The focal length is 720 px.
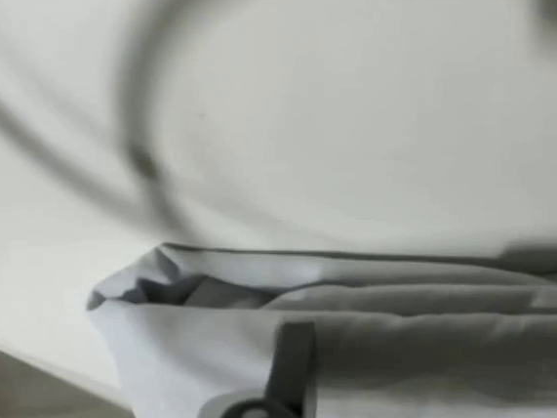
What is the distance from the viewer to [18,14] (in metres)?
0.14

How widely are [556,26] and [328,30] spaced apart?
0.04 m

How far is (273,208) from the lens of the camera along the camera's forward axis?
17.1 cm

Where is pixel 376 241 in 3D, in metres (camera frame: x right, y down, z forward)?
(0.025, 0.008, 0.178)

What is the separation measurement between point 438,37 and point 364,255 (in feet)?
0.21

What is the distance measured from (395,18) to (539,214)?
0.213ft

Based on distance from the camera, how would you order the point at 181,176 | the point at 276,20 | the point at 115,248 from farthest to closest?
the point at 115,248 > the point at 181,176 > the point at 276,20

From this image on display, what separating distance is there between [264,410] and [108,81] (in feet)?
0.23

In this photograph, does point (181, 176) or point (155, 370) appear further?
point (155, 370)

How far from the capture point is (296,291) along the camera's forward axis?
0.597 feet

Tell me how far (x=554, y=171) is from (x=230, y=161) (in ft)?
0.24

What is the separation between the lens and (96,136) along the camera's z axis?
15.8 cm

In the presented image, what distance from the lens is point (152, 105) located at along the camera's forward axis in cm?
15.1

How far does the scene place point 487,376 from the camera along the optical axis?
0.571 feet

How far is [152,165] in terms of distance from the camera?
163 millimetres

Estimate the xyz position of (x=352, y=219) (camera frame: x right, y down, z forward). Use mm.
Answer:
(18, 3, 173)

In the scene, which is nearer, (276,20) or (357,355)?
(276,20)

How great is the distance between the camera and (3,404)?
247mm

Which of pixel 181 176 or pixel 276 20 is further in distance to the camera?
pixel 181 176

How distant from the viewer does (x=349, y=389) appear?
178 millimetres

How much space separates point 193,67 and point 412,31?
0.04 meters

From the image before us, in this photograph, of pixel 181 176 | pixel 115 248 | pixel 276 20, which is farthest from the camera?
pixel 115 248

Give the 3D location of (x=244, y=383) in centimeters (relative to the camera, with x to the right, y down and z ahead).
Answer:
(-0.9, 4.6, 18.6)
